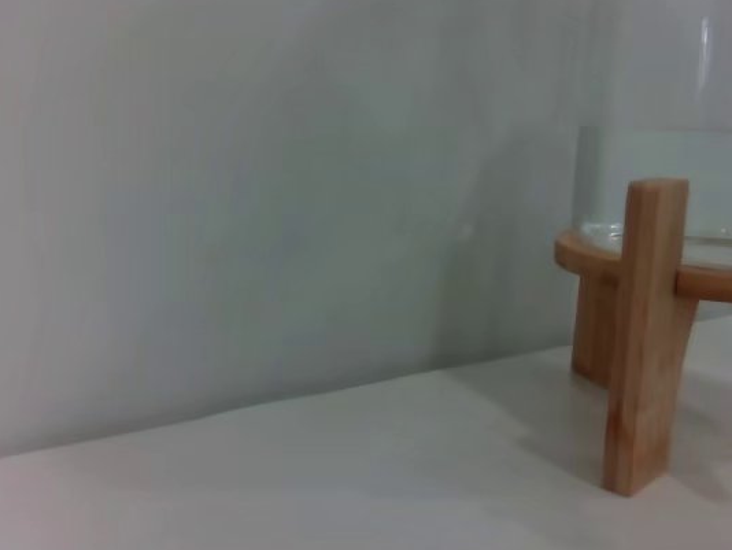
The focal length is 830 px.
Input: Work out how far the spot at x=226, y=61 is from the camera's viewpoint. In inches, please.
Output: Along the camera's viewing axis, the spot at x=226, y=61 is 16.8 in out.
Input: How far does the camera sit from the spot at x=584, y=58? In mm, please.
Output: From the lens, the spot at x=584, y=58 is about 559 mm away.
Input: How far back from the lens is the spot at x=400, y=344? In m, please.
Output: Along the camera's viewing axis, the spot at x=400, y=344 is 0.532 m out.
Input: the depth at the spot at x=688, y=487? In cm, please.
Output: The camera sees the spot at x=688, y=487 at a depth of 39.0 cm.
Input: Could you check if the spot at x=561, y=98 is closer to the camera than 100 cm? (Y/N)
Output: Y
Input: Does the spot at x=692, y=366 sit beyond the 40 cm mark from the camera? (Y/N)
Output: Y
